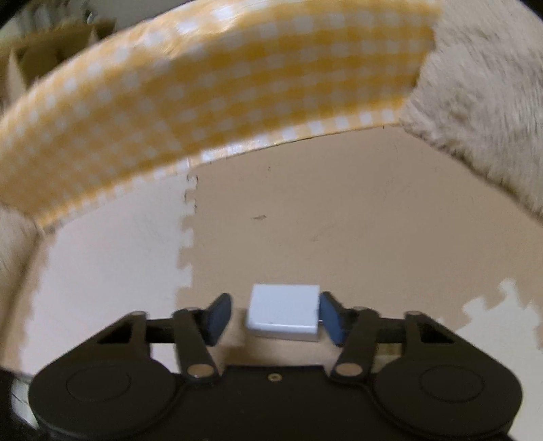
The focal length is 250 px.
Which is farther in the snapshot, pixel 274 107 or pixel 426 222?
pixel 274 107

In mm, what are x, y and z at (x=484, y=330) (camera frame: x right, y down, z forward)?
(157, 72, 132)

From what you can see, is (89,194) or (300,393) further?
(89,194)

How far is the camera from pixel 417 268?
0.18 m

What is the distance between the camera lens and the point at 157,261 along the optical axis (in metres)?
0.24

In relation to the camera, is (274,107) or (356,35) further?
(274,107)

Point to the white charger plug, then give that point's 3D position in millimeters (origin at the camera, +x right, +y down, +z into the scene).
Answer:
(283, 315), at (4, 52, 156)

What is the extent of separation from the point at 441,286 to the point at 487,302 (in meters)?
0.05

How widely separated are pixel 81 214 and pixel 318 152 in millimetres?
396

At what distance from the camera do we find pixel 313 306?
156mm

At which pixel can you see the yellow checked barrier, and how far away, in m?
(204, 102), 0.263 m

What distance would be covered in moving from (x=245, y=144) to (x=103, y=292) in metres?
0.26

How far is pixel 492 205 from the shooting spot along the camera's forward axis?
7.90 inches

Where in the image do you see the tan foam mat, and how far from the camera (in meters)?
(339, 221), 0.227 meters

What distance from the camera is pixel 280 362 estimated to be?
15.7 cm

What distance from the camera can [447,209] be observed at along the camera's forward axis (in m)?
0.21

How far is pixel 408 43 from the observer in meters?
0.23

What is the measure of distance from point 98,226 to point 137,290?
0.16 m

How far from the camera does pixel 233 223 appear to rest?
25.0 cm

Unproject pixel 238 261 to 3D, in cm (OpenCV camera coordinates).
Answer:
(-3.4, 2.3, 21.9)
